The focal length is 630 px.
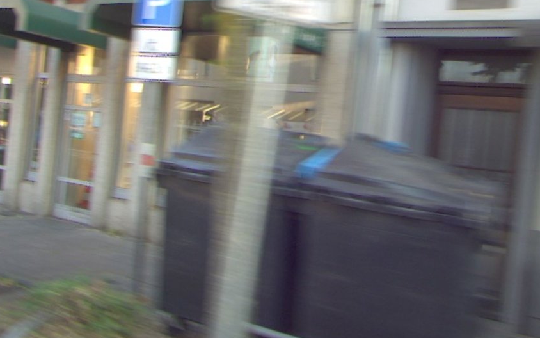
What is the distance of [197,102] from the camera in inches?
514

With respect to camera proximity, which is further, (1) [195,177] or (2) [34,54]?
(2) [34,54]

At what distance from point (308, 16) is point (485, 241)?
5.92 feet

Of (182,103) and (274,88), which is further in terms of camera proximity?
(182,103)

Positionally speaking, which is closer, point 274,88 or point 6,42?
point 274,88

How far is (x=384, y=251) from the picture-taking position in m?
3.78

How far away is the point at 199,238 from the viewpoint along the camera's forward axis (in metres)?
4.65

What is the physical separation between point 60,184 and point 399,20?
20.1 ft

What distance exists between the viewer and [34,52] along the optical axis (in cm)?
1060

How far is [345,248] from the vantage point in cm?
387

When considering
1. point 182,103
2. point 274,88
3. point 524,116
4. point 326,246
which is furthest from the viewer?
point 182,103

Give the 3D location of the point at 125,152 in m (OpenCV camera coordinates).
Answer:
(-2.09, -0.24, 9.57)

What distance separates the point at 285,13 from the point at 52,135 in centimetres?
849

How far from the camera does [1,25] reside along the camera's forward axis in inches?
360

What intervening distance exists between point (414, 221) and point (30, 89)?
851 centimetres

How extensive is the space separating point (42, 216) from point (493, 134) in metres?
7.03

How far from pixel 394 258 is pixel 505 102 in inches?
127

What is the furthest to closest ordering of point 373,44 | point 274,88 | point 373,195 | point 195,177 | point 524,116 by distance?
point 274,88, point 373,44, point 524,116, point 195,177, point 373,195

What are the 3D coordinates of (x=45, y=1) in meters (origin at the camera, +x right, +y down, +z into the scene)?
(-3.52, -2.56, 10.45)

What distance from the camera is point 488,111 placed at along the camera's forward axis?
6.31m

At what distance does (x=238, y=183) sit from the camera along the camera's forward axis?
2.84m

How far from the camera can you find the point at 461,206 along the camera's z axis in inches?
142

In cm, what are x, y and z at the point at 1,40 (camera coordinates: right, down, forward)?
(-424, -198, 1057)
